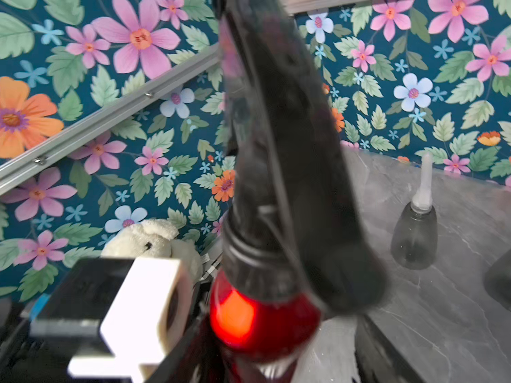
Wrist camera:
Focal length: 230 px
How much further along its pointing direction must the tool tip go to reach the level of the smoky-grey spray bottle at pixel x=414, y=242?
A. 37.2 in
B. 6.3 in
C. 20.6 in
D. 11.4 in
D
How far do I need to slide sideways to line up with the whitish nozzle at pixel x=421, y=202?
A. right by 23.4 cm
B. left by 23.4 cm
A
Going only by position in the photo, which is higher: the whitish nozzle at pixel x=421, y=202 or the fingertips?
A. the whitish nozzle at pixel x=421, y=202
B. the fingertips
A
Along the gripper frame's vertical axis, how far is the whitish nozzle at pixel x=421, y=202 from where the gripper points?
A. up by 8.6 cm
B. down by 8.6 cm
B
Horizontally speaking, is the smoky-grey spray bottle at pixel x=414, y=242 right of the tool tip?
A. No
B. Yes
B
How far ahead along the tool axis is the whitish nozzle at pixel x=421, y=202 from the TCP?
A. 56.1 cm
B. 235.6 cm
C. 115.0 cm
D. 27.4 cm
D
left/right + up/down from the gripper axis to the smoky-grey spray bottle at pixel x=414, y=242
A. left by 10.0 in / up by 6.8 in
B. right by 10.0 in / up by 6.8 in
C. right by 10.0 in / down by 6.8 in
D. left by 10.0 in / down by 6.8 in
C
